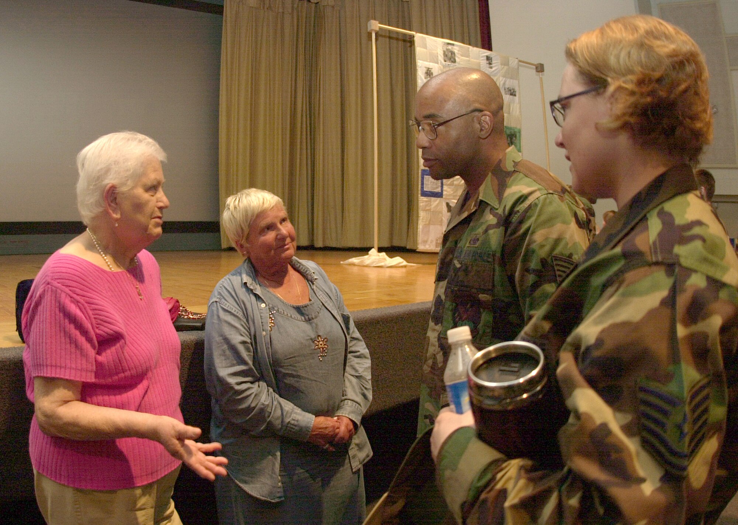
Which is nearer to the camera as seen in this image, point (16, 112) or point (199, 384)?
point (199, 384)

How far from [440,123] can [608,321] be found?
1167mm

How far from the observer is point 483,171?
168 centimetres

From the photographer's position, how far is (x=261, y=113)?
704 centimetres

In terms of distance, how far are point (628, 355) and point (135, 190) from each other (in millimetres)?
1268

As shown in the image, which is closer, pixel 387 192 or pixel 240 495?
pixel 240 495

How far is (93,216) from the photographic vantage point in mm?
1492

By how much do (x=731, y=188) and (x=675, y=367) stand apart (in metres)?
5.37

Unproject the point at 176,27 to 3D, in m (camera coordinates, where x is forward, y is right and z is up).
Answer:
(6.88, -2.16, 2.64)

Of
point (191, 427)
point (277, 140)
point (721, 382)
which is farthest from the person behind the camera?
point (277, 140)

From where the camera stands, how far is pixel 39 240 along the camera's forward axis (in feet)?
20.7

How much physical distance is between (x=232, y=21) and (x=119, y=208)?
6.00 metres

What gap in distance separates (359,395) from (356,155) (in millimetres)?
5560

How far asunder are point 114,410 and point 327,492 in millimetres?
868

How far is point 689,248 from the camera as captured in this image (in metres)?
0.63

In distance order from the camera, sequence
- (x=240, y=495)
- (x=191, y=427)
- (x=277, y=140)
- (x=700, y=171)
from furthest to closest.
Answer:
(x=277, y=140)
(x=700, y=171)
(x=240, y=495)
(x=191, y=427)

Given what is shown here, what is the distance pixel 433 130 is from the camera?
1710 mm

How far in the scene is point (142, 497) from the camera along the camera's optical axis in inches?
57.8

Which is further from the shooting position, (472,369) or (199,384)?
(199,384)

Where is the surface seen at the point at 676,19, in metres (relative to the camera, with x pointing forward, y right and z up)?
(5.35, 2.69, 2.12)

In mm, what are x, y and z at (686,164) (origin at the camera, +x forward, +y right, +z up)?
(728, 378, 116)

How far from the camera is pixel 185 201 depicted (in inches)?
277

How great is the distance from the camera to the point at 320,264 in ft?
18.6
